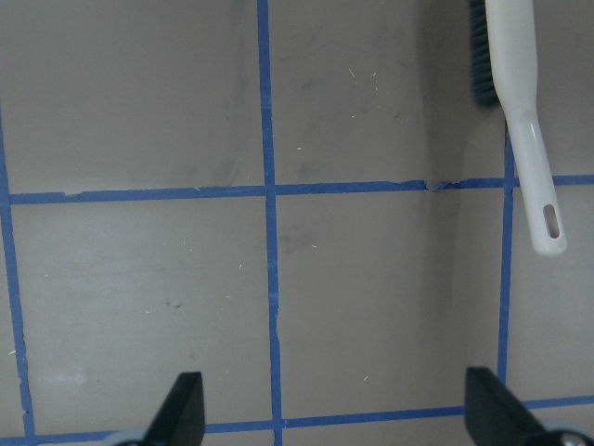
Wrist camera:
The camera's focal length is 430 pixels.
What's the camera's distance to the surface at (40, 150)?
15.3 in.
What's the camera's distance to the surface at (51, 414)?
16.7 in.
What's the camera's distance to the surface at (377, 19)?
15.5 in.
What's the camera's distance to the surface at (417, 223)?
16.7 in.
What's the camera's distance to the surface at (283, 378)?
17.2 in.
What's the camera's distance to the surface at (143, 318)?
16.4 in.
